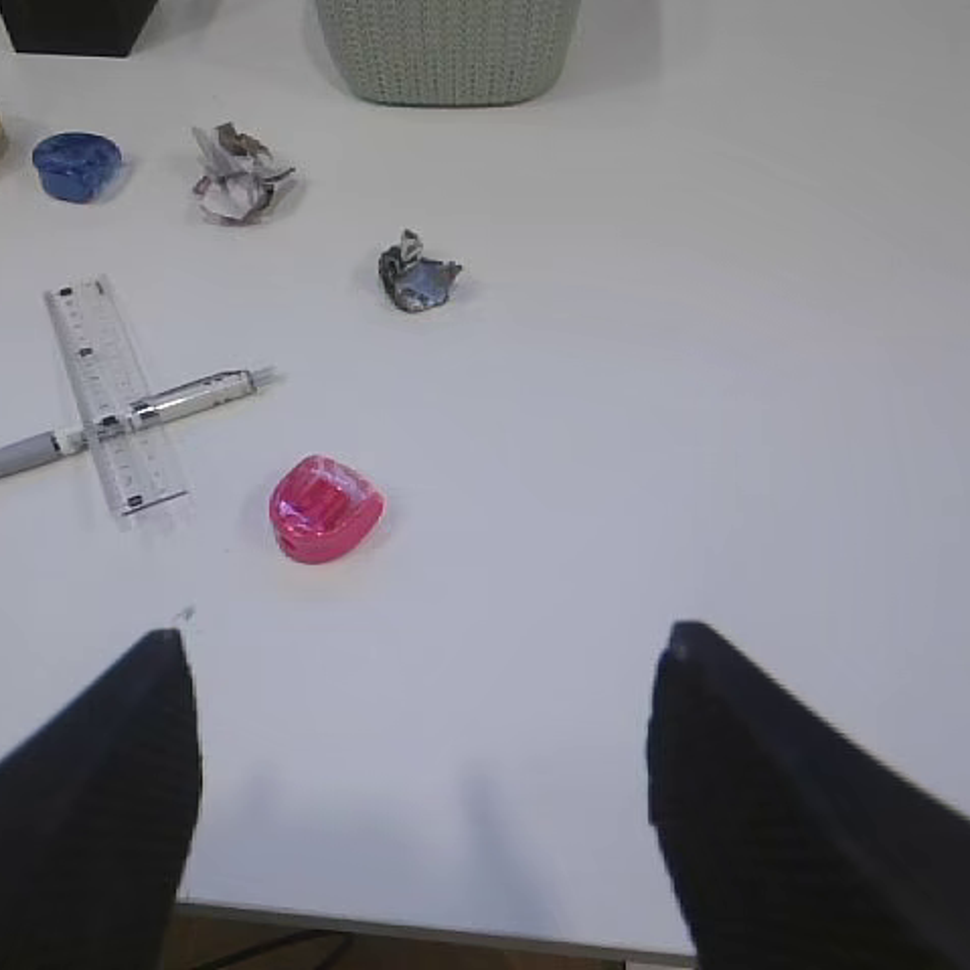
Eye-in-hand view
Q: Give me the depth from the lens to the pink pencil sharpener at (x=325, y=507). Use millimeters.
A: 376 millimeters.
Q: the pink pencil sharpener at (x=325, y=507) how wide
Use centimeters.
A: 4.3 centimeters.
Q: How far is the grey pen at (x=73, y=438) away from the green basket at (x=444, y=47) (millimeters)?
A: 277 millimeters.
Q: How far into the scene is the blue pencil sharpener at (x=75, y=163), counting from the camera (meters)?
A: 0.513 meters.
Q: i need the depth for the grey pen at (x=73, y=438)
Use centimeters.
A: 40.9 centimeters.
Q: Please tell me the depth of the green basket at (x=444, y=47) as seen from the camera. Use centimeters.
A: 51.8 centimeters.
